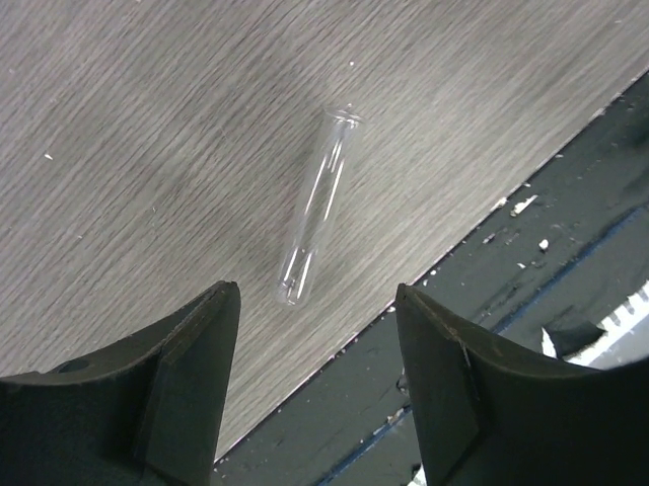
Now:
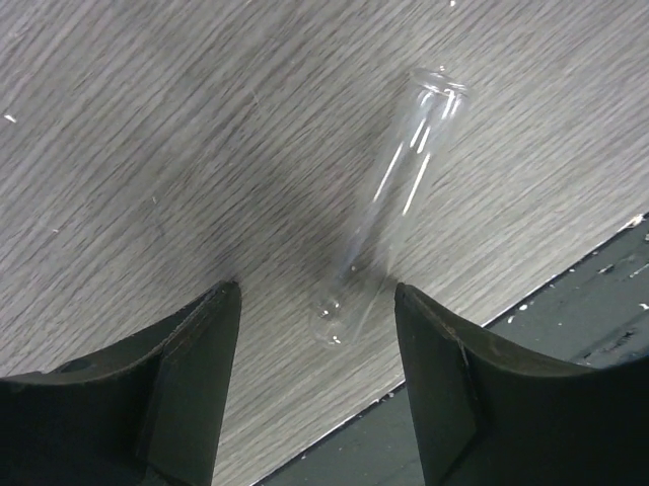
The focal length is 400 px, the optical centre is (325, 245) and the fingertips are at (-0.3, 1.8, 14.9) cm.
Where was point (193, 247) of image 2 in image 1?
[183, 242]
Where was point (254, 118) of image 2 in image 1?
[223, 147]
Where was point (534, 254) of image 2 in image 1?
[434, 231]
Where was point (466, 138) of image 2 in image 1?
[373, 151]
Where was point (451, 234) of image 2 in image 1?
[372, 220]
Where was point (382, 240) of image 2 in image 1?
[322, 228]
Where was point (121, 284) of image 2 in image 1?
[129, 275]
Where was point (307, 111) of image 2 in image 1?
[260, 140]
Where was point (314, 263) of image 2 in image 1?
[274, 248]
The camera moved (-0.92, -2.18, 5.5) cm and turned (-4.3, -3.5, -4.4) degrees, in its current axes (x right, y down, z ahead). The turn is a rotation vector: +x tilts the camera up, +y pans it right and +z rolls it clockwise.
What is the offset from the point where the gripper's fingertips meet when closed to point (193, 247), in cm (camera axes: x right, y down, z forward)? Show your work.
In image 1: (183, 242)
Lens distortion: small
With the camera's turn undone = (183, 242) rotated by (4.3, 3.5, 4.4) degrees = (211, 202)
Disparity in y = 202 - 247 = -45 px
Pixels from centre = 202 - 245 = -43 px
Depth = (focal length × move down - pixels from centre × move ahead) / disparity = (400 × (-2.18) - (-43) × 5.5) / (-45) = (-872 - (-236.5)) / (-45) = -635.5 / (-45) = 14.1 cm
Right of the camera = (x - centre x) × depth / focal length = (193 - 325) × 14.1 / 400 = -4.7 cm
Down from the camera = (y - centre y) × depth / focal length = (247 - 245) × 14.1 / 400 = 0.1 cm
Offset = (right, down, depth) - fingertips = (-4.7, 0.1, 14.1) - (-0.3, 1.8, 14.9) = (-4.4, -1.7, -0.8) cm
If I closed now, would that point be between the fingertips? maybe
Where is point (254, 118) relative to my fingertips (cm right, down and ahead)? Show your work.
In image 1: (223, 147)
Lens distortion: small
With the camera's turn undone = (223, 147) rotated by (4.3, 3.5, 4.4) degrees = (256, 109)
Disparity in y = 109 - 118 = -9 px, too small to triangulate
Depth by eye ≈ 13.1 cm
Right of the camera = (x - centre x) × depth / focal length = (254 - 325) × 13.1 / 400 = -2.3 cm
Down from the camera = (y - centre y) × depth / focal length = (118 - 245) × 13.1 / 400 = -4.2 cm
Offset = (right, down, depth) - fingertips = (-2.3, -4.2, 13.1) - (-0.3, 1.8, 14.9) = (-2.0, -6.0, -1.8) cm
If I closed now, would that point be between the fingertips? no
